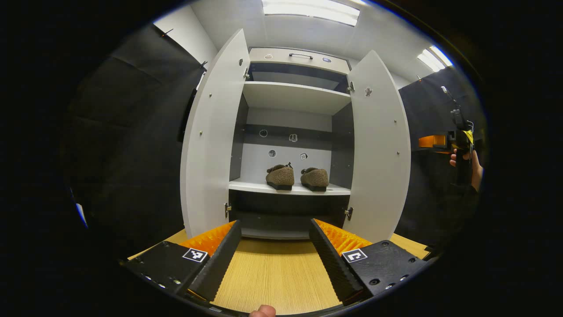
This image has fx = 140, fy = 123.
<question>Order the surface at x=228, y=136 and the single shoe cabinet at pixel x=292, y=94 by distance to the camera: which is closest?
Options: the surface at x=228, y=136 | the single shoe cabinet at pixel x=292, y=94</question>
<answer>the surface at x=228, y=136</answer>
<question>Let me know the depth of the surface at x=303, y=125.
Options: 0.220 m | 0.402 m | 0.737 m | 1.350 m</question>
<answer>0.737 m</answer>
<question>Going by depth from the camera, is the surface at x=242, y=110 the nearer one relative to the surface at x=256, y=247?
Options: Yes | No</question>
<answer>No</answer>
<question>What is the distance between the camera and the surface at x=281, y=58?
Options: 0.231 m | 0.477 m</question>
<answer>0.477 m</answer>
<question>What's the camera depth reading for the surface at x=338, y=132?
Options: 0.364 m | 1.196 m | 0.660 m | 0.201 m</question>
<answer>0.660 m</answer>
